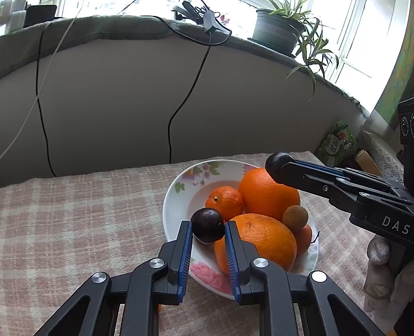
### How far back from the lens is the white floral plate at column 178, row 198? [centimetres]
19.1

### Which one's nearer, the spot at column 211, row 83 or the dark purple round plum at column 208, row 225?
dark purple round plum at column 208, row 225

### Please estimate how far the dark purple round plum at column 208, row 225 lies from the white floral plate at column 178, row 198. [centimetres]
8.2

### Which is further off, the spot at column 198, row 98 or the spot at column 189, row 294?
spot at column 198, row 98

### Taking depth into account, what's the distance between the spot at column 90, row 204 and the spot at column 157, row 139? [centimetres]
21.9

